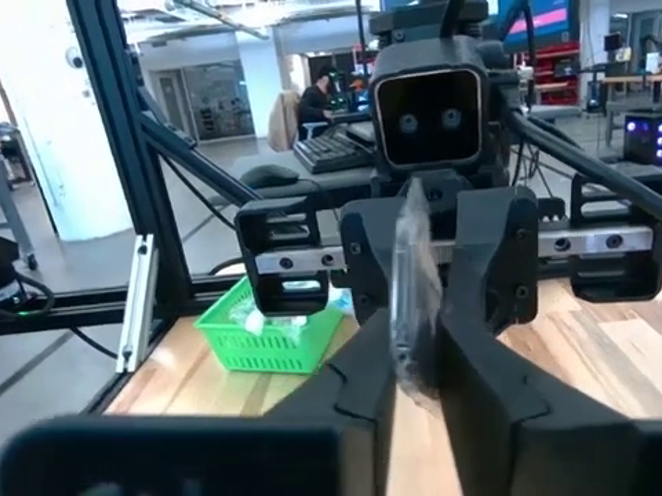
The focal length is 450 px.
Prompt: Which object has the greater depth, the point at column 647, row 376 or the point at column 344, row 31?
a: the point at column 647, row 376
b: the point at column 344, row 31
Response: b

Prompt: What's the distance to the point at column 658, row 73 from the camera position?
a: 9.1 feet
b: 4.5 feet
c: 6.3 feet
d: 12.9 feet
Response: d

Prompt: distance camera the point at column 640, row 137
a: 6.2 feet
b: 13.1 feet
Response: b

